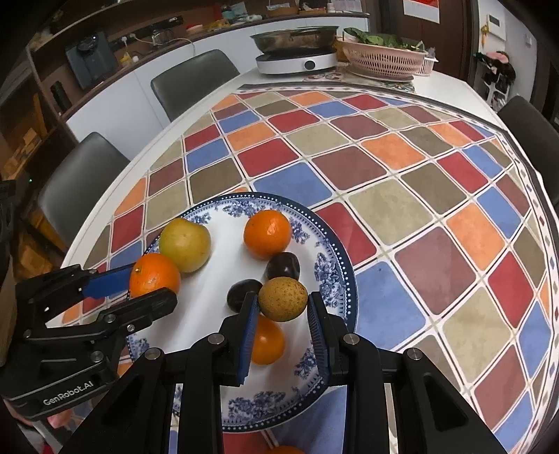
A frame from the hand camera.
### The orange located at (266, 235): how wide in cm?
4 centimetres

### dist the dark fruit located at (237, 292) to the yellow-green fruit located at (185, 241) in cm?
6 centimetres

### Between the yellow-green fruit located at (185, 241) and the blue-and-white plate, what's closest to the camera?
the blue-and-white plate

